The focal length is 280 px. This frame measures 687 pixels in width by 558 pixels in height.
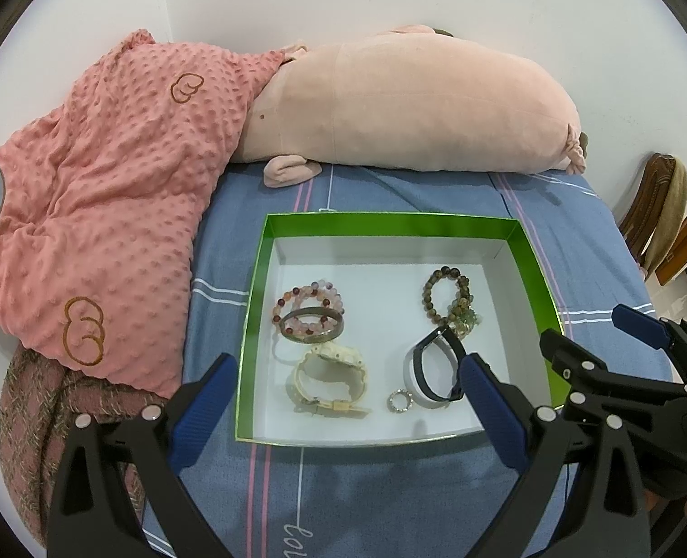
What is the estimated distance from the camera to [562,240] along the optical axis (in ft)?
1.138

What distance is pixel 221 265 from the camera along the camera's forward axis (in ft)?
1.044

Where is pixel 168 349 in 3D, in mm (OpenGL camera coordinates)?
(-168, -68, -224)

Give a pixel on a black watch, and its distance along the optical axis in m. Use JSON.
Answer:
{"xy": [432, 376], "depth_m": 0.250}

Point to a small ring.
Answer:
(400, 402)

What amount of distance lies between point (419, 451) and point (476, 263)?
227 millimetres

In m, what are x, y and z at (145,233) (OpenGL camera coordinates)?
(-0.214, 0.049, -0.243)

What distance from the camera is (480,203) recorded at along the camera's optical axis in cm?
38.2

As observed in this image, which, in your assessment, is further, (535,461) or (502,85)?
(502,85)

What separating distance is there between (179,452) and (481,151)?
45.9 cm

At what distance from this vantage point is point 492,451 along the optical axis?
0.206 m

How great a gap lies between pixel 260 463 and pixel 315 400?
0.084 m

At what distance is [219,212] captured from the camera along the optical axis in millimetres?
363

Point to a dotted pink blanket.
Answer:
(99, 179)

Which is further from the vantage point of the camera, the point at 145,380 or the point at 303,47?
the point at 303,47

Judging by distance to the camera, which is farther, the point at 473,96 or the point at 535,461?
the point at 473,96

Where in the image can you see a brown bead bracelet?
(448, 290)

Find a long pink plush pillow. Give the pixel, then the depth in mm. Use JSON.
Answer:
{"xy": [407, 111], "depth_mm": 325}

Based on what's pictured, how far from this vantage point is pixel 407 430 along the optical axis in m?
0.223

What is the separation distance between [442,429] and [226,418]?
0.205m

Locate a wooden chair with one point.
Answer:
(661, 211)

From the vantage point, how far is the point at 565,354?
0.108 metres

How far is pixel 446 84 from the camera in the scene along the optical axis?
0.304 m
